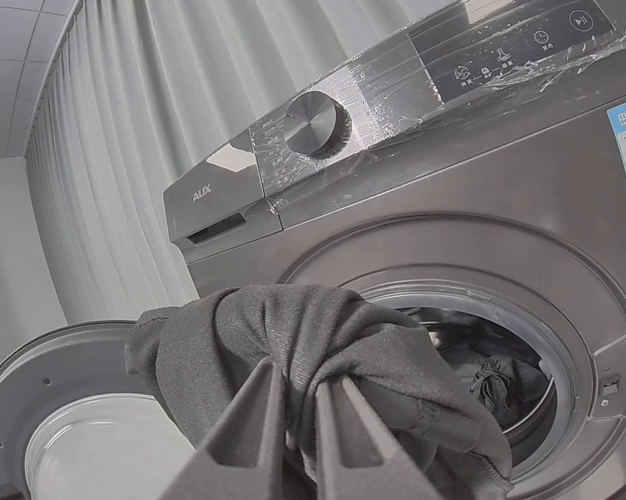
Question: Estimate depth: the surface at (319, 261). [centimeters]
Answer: 30.2

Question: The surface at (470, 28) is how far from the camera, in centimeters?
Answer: 16.3

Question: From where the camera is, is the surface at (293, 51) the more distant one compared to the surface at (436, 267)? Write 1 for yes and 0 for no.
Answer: 1

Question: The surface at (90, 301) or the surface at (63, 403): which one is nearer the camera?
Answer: surface at (63, 403)

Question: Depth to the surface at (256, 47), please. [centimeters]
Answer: 78.6

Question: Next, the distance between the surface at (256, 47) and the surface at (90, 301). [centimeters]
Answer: 247.0

